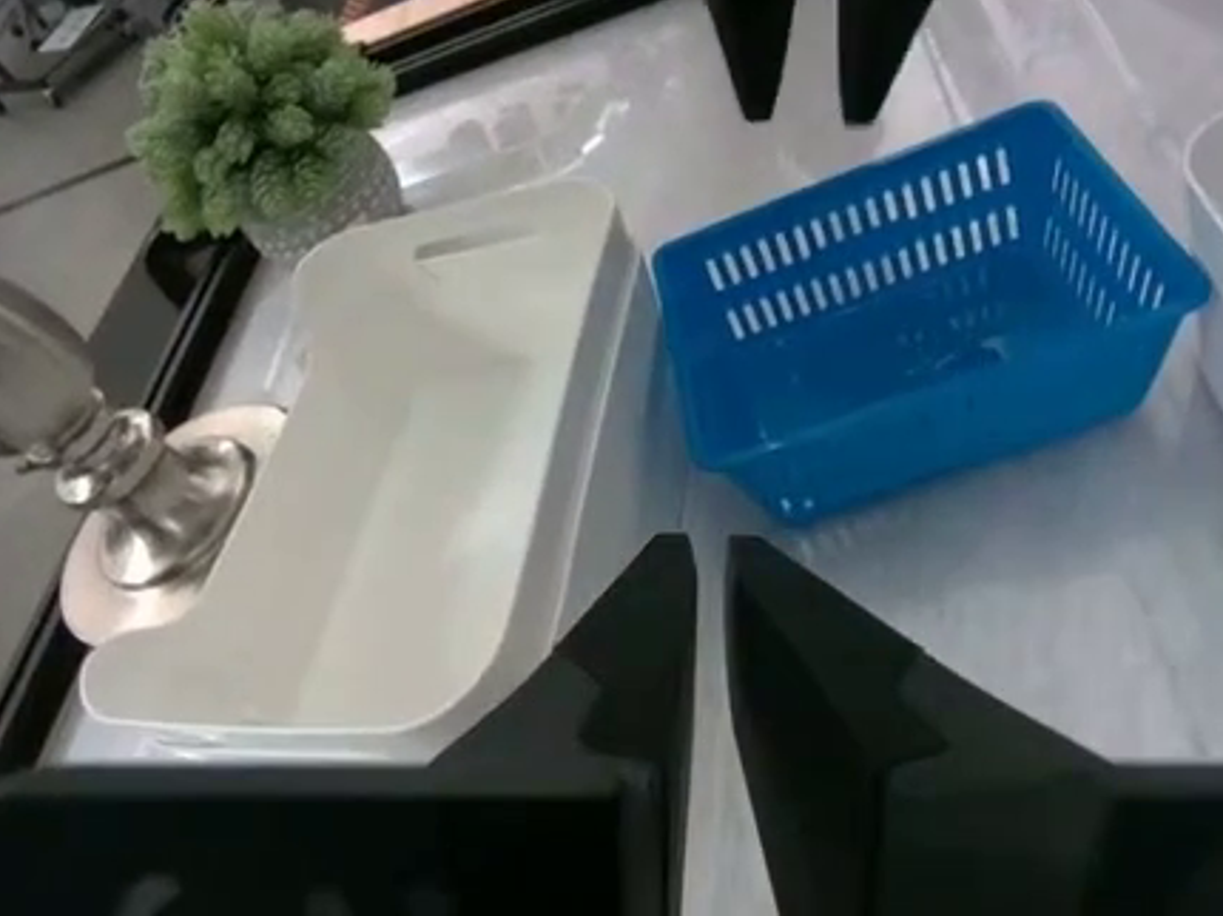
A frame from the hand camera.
Side to side, the width of the plant is about 0.11 m.
The blue basket near [922, 317] lies at a distance from the plant near [265, 95] of about 0.34 m.
Between the plant and the blue basket near [922, 317], the one that comes first in depth is the blue basket.
